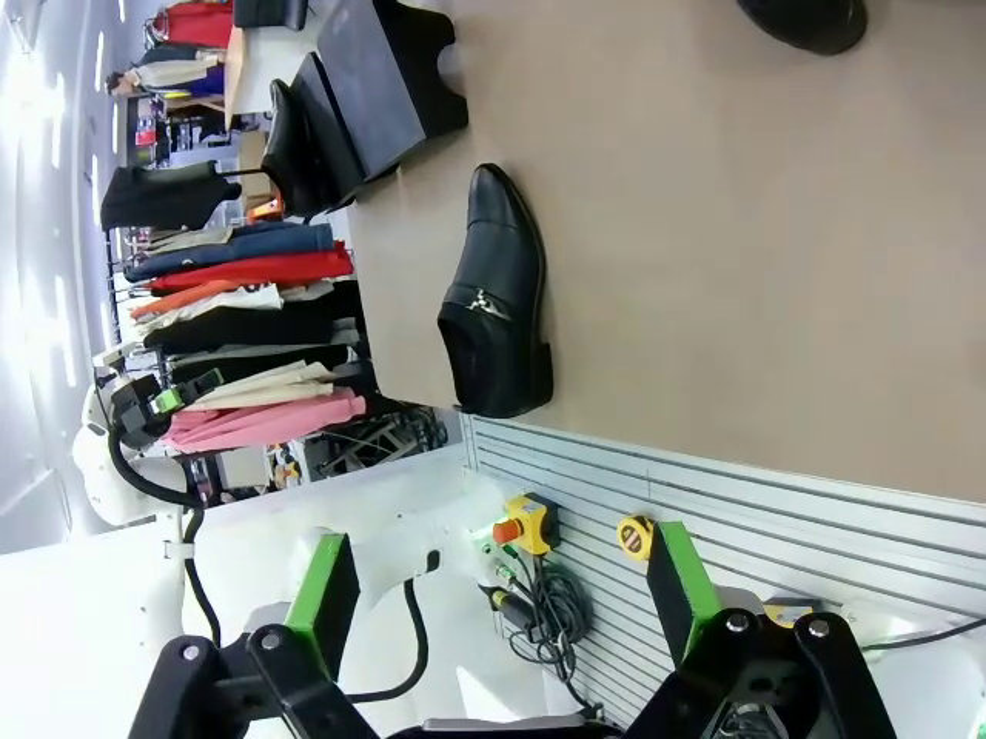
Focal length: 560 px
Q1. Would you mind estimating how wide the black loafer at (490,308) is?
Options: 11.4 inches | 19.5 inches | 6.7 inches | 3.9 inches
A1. 3.9 inches

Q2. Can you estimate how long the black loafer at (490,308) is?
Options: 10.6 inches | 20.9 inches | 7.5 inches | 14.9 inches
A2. 10.6 inches

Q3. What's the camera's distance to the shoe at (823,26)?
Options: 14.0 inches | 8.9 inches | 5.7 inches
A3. 8.9 inches

